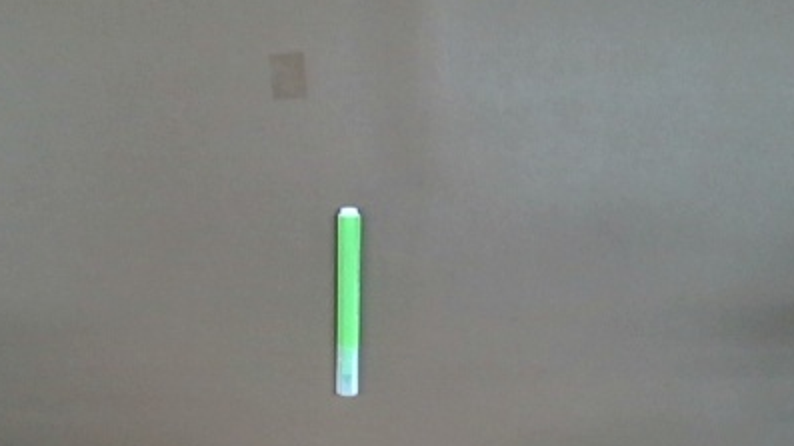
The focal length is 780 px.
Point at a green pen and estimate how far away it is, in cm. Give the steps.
Location: (349, 217)
Edges: (349, 207), (349, 395)
Apparent size = 395 - 207 = 188 px
True size ≈ 13.3 cm
Distance = focal length * true size / apparent size = 780 * 13.3 / 188 = 55.2 cm
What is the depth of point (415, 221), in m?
0.544
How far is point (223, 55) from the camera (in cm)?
51.6
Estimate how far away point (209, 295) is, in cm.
54.3
